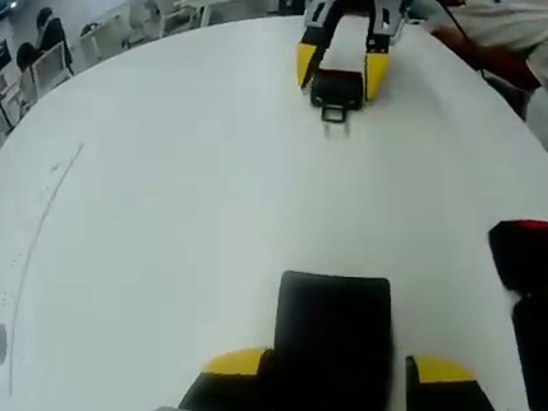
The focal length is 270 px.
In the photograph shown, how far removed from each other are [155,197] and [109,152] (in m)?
0.11

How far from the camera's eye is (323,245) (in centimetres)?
15.7

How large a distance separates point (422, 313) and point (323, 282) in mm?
64

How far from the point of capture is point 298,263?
0.15m

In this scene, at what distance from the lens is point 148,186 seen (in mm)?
207

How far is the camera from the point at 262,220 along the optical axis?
6.83 inches

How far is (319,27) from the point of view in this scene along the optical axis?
0.766ft

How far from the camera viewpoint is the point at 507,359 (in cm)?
9.3

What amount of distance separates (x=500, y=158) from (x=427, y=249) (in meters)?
0.15

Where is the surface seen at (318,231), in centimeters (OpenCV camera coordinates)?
(2.7, 1.6, 16.4)

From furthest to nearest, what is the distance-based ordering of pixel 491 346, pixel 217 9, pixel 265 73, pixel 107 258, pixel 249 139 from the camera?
pixel 217 9 > pixel 265 73 > pixel 249 139 > pixel 107 258 > pixel 491 346

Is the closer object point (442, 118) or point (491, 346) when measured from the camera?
point (491, 346)

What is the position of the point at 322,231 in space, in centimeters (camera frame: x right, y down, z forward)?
(3.0, 1.6, 16.3)

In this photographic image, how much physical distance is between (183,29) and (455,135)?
7.906ft

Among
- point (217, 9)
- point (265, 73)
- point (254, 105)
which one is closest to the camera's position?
point (254, 105)

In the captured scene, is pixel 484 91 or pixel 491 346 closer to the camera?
pixel 491 346

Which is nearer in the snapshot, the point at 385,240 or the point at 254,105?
the point at 385,240

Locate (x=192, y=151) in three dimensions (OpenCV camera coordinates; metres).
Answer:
(-0.073, -0.047, 0.227)

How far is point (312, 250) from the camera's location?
0.16 m

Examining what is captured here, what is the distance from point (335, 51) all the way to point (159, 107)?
260mm

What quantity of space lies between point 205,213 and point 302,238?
0.07 metres

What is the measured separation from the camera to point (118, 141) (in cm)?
26.0

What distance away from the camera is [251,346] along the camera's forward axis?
0.413 ft
